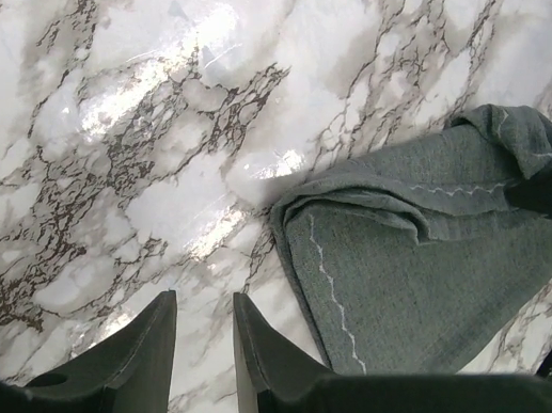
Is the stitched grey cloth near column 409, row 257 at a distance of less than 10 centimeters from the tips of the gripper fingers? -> No
